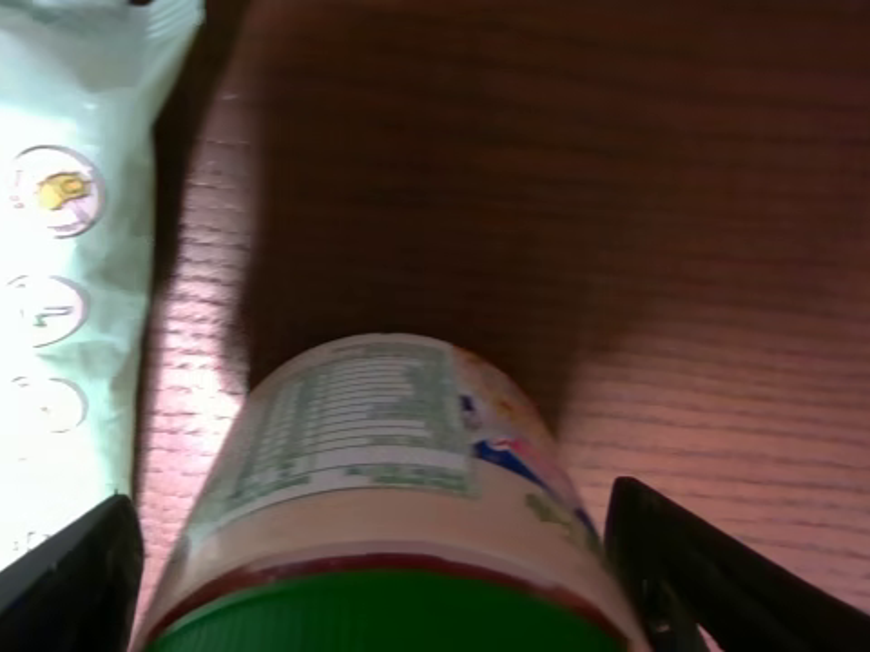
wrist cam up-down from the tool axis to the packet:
Up by 69 millimetres.
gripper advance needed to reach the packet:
12 millimetres.
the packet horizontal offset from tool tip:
Left by 42 millimetres.
